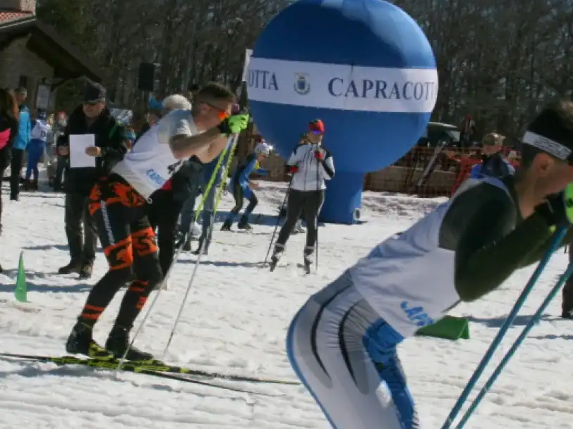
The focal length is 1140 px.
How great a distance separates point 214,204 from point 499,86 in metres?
45.5

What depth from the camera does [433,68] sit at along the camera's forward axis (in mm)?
19751

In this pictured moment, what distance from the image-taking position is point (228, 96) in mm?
6490

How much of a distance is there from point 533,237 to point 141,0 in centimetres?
4742

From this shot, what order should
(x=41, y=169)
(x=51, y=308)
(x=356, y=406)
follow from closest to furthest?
(x=356, y=406) < (x=51, y=308) < (x=41, y=169)

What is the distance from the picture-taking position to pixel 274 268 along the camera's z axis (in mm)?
12393

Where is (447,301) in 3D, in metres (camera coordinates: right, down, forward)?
(0.44, 0.24, 3.21)

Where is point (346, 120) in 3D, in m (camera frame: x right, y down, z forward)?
(0.97, -1.55, 19.11)

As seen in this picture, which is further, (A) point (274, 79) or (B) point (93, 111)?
(A) point (274, 79)

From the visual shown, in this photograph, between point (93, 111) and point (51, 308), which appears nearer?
point (51, 308)

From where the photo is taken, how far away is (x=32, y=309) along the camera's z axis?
8.34 metres

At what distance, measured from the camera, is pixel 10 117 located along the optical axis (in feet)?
40.0

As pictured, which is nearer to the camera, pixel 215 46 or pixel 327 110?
pixel 327 110

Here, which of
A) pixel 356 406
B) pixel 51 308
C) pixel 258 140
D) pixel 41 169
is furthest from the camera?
pixel 41 169

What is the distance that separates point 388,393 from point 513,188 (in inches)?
25.8

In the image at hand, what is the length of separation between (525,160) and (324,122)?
16.2 metres

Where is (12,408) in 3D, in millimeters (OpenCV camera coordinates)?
(-1306, 924, 5327)

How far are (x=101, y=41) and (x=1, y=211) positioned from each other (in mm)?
39999

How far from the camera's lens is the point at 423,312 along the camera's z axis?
127 inches

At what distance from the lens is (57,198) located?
18.0m

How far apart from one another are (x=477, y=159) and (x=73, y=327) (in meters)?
13.8

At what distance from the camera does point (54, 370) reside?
624cm

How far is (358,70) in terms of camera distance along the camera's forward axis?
18.8 metres
